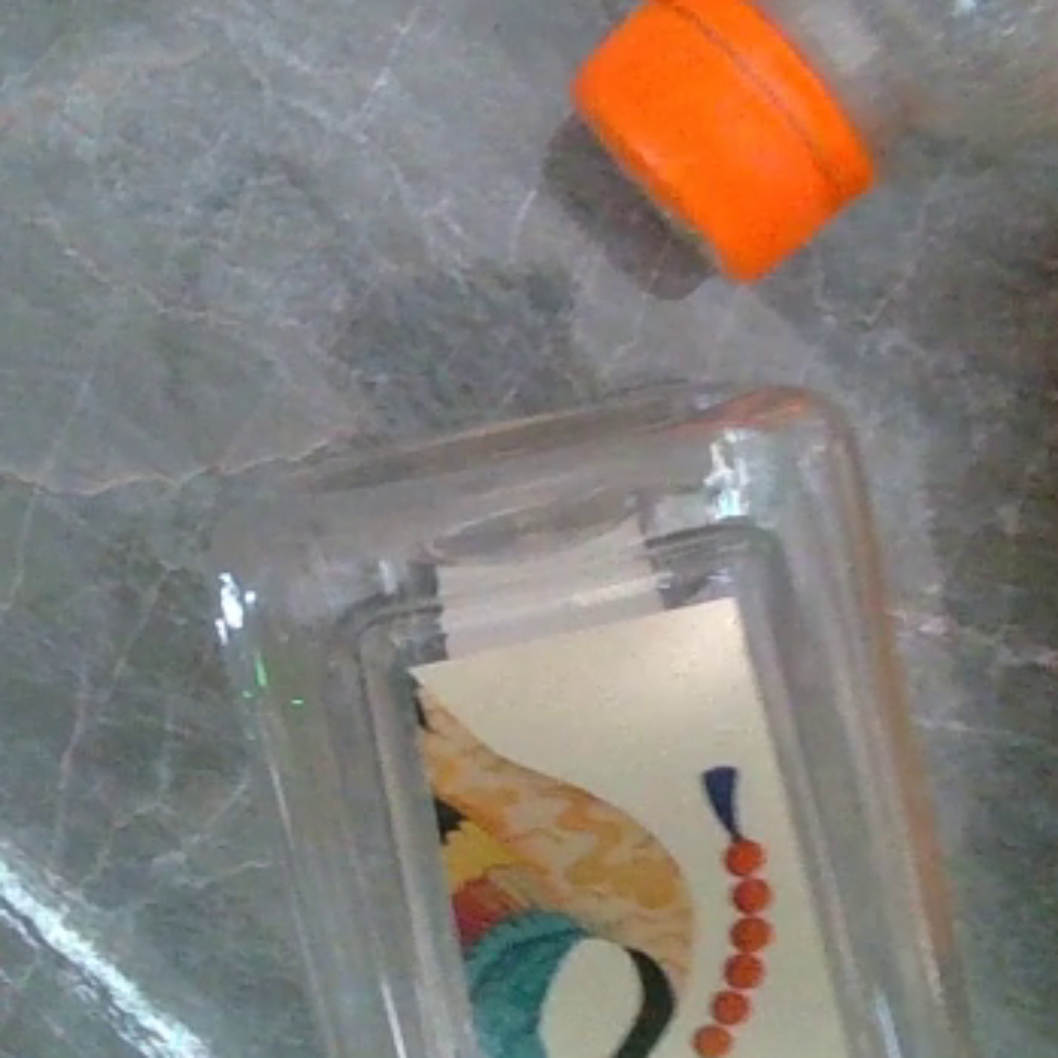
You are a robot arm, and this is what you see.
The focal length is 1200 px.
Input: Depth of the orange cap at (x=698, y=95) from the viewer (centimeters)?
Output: 11.7 cm.
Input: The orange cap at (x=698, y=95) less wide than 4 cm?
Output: Yes.
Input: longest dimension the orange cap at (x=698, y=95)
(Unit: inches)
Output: 1.2 in.
